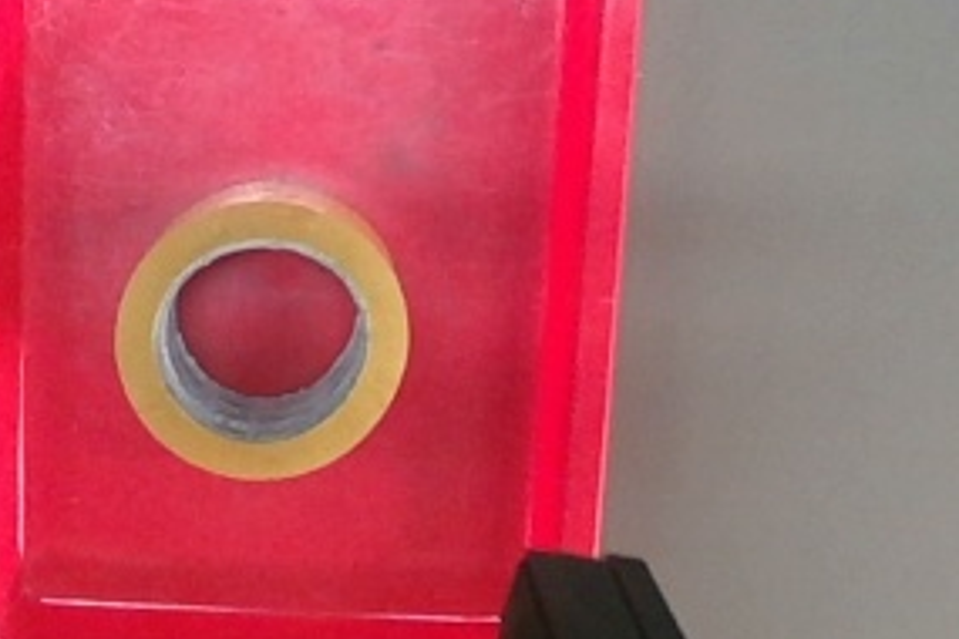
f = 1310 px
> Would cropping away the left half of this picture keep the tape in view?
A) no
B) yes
A
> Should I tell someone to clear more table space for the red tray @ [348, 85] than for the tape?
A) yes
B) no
A
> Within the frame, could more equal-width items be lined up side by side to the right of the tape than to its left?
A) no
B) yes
B
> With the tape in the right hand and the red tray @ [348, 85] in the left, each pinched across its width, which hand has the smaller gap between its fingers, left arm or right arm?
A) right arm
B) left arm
A
